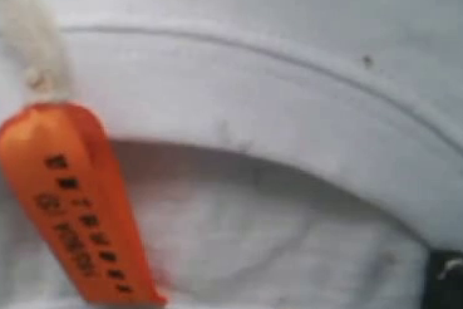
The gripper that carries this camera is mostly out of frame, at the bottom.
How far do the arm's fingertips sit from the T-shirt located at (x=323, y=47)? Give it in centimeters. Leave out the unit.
5.5

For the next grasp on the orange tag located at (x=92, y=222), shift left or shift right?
left

